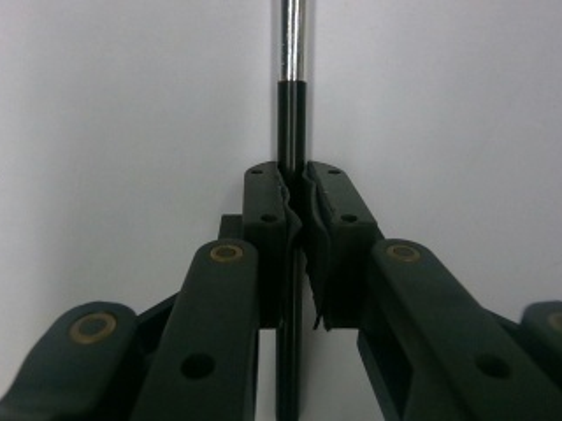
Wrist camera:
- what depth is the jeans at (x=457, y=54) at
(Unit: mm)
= no jeans in view
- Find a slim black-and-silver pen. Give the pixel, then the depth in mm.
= (x=290, y=132), 103 mm
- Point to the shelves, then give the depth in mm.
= not in the image
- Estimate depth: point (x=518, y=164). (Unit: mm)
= 109
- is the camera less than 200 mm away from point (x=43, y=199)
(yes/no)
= yes
